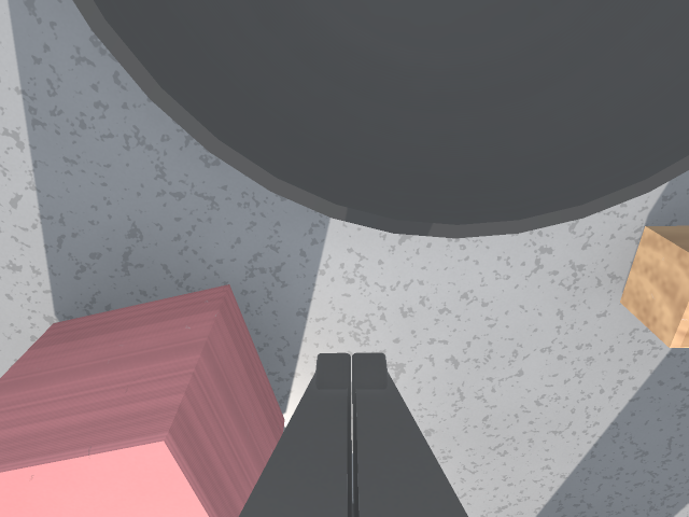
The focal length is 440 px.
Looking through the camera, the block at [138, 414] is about 91 millimetres away.
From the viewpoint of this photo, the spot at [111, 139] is 116 millimetres away.
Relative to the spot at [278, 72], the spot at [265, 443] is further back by 41 millimetres.
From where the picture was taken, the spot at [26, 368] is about 119 millimetres away.
